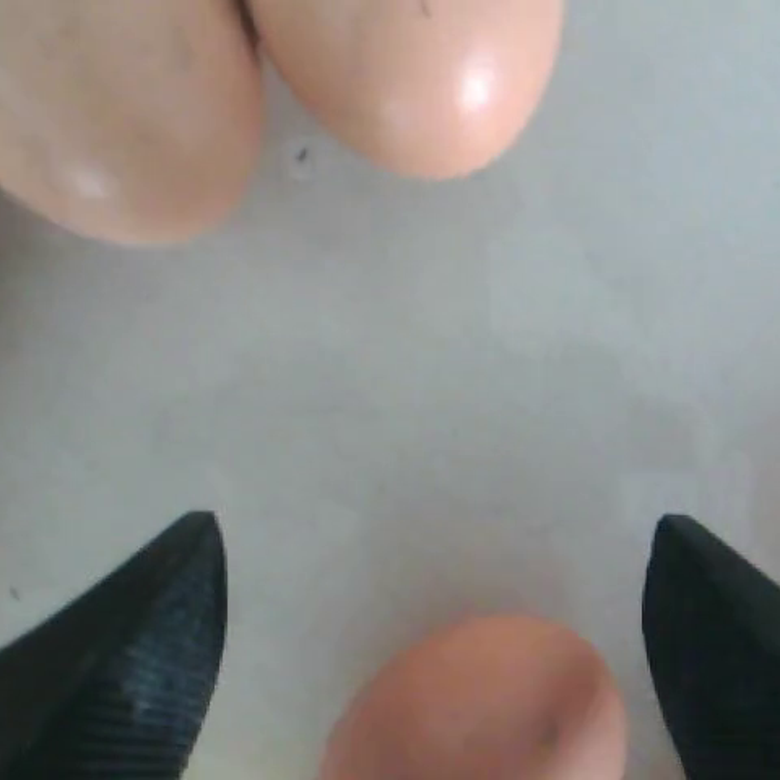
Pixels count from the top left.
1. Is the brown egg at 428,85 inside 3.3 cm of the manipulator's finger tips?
No
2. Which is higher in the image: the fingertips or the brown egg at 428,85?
The brown egg at 428,85
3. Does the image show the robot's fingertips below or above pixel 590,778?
Above
